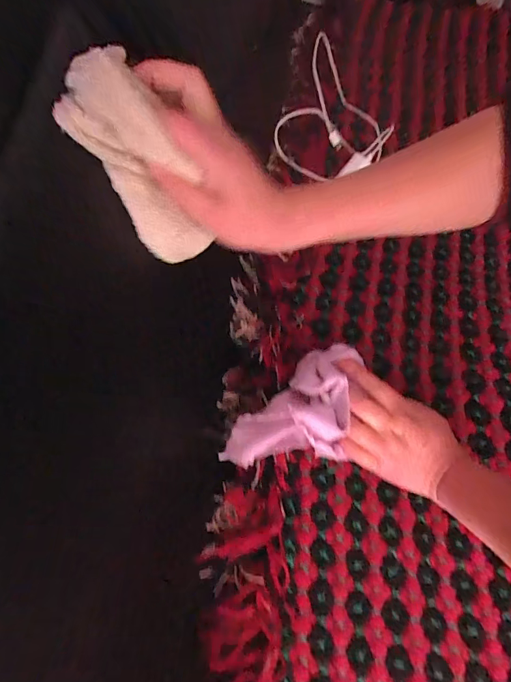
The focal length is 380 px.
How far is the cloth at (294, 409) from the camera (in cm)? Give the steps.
Opposite edges: (219, 457), (346, 457)
Real size ≈ 13.5 cm
Size in the image = 346 − 219 = 127 px
Distance from the camera = focal length × real size ÷ size in the image = 380 × 13.5 ÷ 127 = 40.4 cm
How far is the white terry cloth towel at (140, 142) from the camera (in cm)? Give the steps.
Opposite edges: (71, 61), (206, 250)
Real size ≈ 16.5 cm
Size in the image = √((206 − 71)² + (250 − 61)²) = 232 px
Distance from the camera = focal length × real size ÷ size in the image = 380 × 16.5 ÷ 232 = 27.0 cm
